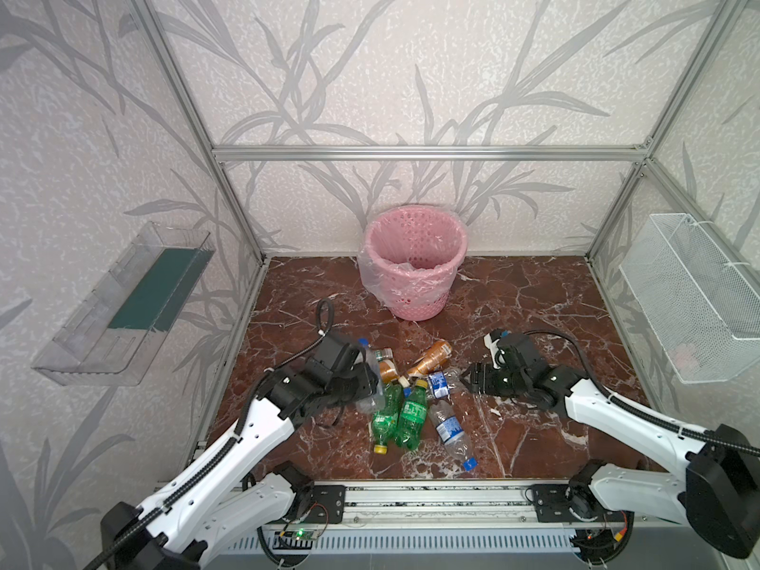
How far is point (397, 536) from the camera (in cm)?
71.4
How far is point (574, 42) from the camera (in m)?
0.794
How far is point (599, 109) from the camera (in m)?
0.908
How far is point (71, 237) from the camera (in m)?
0.589
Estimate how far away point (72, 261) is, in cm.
59.1
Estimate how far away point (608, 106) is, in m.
0.901
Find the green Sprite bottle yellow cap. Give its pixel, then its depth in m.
(413, 409), 0.824 m
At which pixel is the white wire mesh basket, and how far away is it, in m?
(707, 332), 0.782 m
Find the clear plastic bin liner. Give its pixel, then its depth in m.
(411, 256), 1.118 m
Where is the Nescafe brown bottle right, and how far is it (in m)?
(435, 356), 0.929 m
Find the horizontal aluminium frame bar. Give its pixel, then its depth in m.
(218, 153), 0.963 m
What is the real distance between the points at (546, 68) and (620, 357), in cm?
78.4
